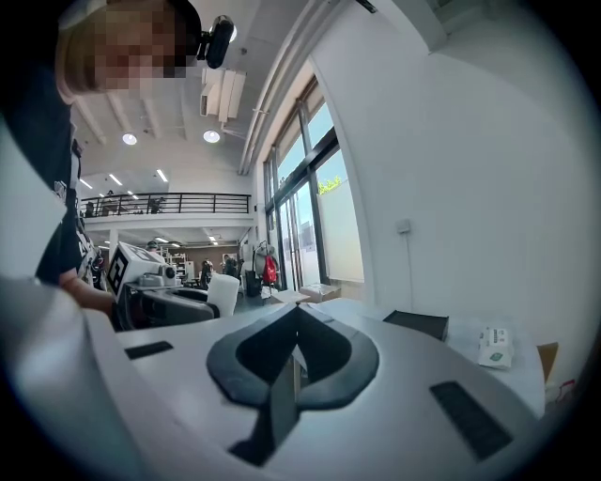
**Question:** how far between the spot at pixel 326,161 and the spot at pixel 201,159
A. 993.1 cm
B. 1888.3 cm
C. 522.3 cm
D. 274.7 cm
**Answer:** C

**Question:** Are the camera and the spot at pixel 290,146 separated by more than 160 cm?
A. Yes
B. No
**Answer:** A

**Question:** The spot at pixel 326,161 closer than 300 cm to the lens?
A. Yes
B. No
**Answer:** A

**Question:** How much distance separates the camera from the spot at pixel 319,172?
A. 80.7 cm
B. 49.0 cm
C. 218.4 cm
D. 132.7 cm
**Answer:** C

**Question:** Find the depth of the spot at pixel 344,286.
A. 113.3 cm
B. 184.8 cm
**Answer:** B

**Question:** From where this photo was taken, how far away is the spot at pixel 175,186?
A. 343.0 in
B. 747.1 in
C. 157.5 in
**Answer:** C

